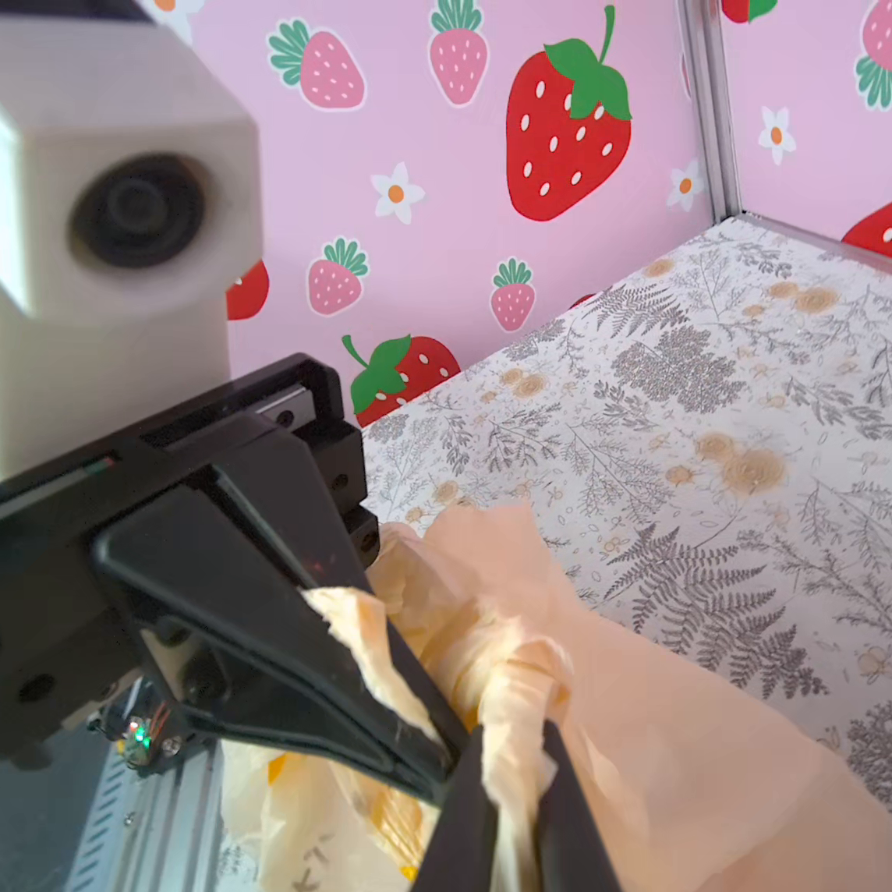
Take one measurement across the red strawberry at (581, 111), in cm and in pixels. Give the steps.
Physical size ~ 16.0 cm
Endpoints: (507, 123), (628, 105)
Size in the image = sqrt((628 - 507)**2 + (123 - 105)**2) = 122 px
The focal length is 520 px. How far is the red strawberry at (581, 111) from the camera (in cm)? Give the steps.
Depth = focal length * physical size / size in the image = 520 * 16.0 / 122 = 68.2 cm
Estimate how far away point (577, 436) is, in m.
0.523
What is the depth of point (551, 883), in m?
0.061
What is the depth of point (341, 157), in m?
0.605
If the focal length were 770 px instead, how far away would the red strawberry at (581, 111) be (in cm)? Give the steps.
Depth = focal length * physical size / size in the image = 770 * 16.0 / 122 = 101.0 cm
